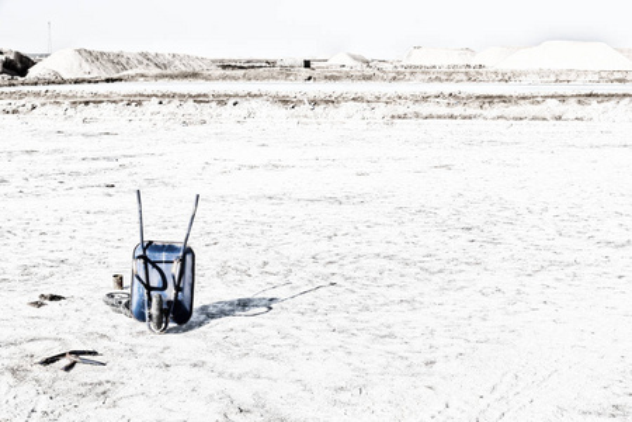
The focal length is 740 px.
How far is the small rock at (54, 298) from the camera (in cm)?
601.6
